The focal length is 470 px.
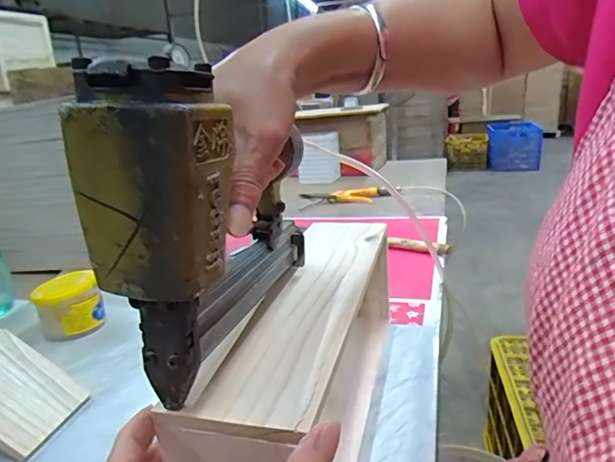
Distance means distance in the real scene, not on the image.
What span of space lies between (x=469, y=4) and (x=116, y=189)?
0.300 meters

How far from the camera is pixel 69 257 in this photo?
88.6 centimetres

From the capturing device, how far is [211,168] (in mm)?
210

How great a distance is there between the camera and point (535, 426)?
0.918 meters

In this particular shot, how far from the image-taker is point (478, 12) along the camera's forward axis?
35.5 centimetres

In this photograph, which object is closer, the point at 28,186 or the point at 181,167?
the point at 181,167

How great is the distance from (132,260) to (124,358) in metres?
0.389

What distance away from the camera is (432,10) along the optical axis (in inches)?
13.92

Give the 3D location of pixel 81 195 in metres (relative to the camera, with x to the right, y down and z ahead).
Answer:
(-0.097, -0.015, 0.203)

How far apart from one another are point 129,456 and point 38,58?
8.395 ft

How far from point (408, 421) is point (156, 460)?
0.231 metres

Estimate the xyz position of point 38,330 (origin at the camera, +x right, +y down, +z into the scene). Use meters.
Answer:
(-0.360, 0.133, 0.631)

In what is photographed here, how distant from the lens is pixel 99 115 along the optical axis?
18.6 centimetres

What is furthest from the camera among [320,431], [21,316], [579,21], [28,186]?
[28,186]

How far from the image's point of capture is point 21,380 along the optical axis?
1.466ft

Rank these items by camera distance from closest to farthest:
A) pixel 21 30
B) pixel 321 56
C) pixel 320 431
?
pixel 320 431 < pixel 321 56 < pixel 21 30

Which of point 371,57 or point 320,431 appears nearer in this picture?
point 320,431

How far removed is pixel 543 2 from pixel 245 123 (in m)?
0.190

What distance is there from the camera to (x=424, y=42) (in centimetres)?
35.3

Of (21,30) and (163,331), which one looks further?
(21,30)

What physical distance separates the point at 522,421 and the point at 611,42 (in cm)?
91.8

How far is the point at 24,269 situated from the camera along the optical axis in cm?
91.7

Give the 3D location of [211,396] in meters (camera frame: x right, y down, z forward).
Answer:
(-0.053, 0.092, 0.260)
